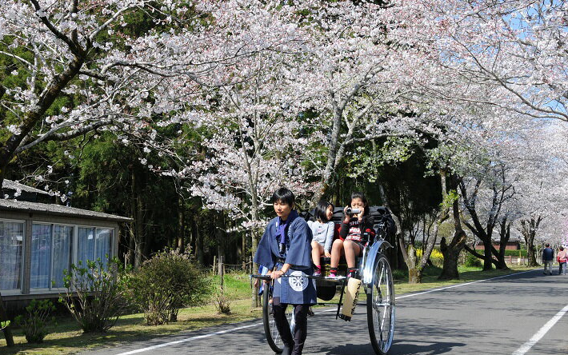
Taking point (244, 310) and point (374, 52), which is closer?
point (244, 310)

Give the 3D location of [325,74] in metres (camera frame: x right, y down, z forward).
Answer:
(1.36, -3.39, 20.85)

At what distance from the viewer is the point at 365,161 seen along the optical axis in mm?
26158

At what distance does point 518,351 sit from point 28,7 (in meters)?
10.3

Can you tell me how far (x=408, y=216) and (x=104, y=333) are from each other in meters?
28.4

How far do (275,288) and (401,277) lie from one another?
102 feet

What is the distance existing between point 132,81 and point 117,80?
946 mm

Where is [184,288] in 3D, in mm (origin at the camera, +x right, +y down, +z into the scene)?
(-2164, 2407, 13673)

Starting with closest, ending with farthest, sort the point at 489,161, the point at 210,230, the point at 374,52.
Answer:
the point at 374,52
the point at 489,161
the point at 210,230

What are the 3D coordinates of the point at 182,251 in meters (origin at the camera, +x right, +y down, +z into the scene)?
(-5.51, 4.03, 34.26)

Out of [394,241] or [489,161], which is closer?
[489,161]

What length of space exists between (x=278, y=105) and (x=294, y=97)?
3.91 feet

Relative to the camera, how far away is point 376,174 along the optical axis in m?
27.6

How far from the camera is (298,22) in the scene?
1892 centimetres

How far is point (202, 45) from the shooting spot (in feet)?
40.0

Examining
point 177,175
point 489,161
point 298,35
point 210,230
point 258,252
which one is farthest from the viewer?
point 210,230

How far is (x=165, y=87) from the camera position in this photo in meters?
11.1

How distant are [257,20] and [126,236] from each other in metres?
20.5

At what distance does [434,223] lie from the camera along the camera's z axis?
111 ft

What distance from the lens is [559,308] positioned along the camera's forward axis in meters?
16.5

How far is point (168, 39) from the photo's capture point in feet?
34.8

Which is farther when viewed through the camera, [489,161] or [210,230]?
[210,230]

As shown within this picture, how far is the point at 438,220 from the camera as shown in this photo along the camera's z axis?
3096 centimetres
